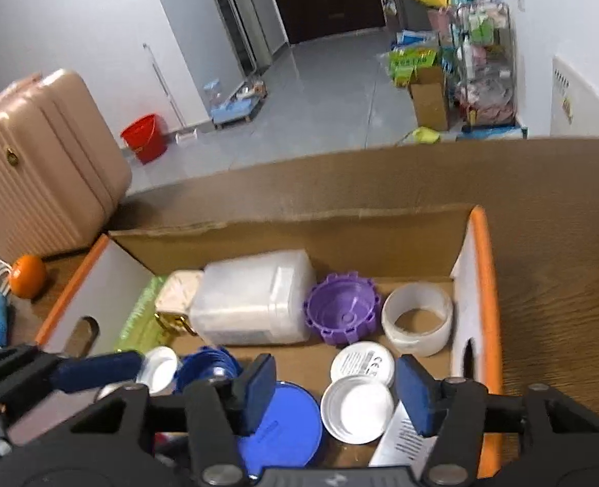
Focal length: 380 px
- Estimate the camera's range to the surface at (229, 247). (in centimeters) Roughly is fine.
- That's 30 centimeters.
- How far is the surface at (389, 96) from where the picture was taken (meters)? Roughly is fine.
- The surface at (389, 96) sits about 2.37 meters away.
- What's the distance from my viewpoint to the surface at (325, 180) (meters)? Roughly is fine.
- Roughly 0.42 meters.
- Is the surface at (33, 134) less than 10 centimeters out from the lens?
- No.
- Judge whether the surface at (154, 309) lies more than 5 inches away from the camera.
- Yes.
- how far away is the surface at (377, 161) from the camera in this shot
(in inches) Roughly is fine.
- The surface at (377, 161) sits about 16 inches away.
